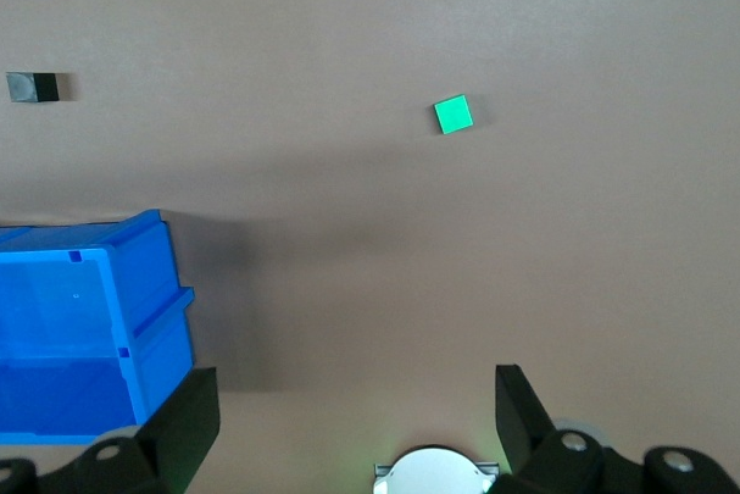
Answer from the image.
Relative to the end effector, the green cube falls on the right.
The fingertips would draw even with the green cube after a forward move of 15 in.
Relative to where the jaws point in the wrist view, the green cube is 4 in up.
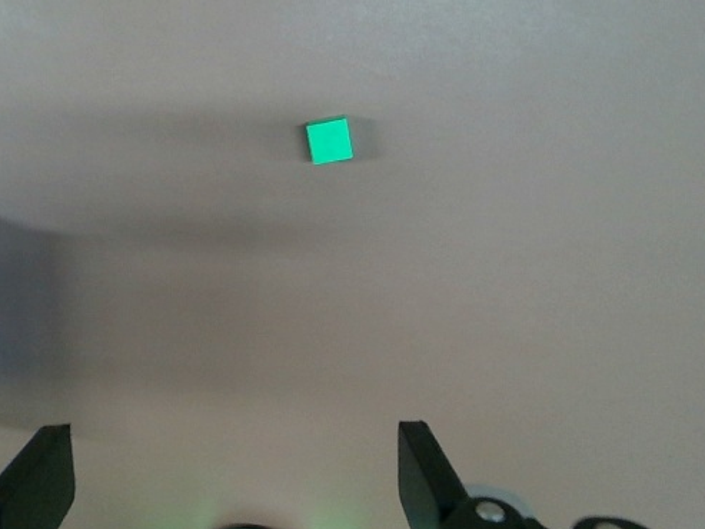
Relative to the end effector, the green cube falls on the right.
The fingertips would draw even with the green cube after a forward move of 13 in.
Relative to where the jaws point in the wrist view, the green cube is 4 in up.
